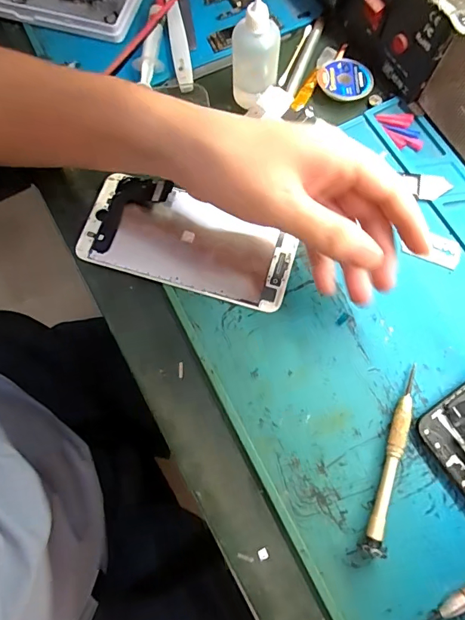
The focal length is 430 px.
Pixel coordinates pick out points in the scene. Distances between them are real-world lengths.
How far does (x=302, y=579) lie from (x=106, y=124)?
0.949 ft

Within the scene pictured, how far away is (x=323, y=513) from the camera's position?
0.267m

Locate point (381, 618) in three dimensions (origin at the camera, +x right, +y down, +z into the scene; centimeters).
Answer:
(8.5, 17.5, 24.9)

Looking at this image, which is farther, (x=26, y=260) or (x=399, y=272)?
(x=26, y=260)

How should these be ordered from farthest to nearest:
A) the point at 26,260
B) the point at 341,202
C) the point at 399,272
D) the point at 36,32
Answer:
1. the point at 26,260
2. the point at 36,32
3. the point at 399,272
4. the point at 341,202

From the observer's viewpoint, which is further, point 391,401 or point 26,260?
point 26,260

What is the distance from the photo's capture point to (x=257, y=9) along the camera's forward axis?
278mm

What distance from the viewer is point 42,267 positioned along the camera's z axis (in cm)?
121.2

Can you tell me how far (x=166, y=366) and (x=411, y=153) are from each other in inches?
9.83

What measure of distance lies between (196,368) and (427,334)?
0.162 m

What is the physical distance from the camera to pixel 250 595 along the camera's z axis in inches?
10.17

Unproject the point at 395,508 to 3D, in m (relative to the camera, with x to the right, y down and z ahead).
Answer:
(0.101, 0.121, 0.266)

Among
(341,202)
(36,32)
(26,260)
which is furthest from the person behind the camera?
(26,260)

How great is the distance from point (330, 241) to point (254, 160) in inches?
2.21

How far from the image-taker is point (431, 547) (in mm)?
259

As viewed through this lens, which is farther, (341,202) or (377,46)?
(377,46)

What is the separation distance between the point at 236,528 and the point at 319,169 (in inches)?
8.46

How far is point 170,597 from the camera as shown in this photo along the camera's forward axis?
45.3cm

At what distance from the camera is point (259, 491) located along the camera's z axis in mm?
273

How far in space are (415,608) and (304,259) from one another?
22.3 cm

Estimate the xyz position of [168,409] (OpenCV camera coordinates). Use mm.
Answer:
(-42, 65, 286)

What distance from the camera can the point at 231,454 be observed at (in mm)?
277

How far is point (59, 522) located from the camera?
363mm
